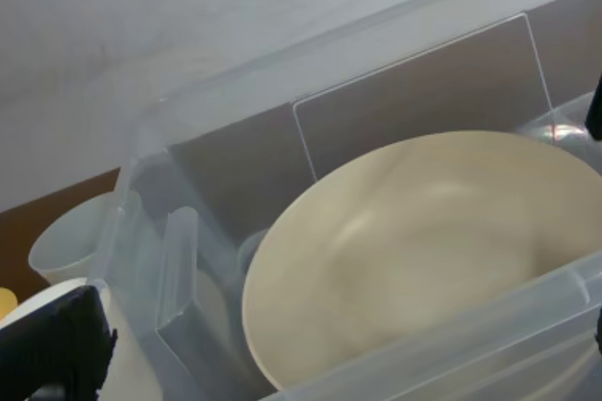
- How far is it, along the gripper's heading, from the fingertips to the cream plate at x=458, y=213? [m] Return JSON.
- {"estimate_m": 0.201}
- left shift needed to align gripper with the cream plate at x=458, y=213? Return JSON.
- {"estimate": false}
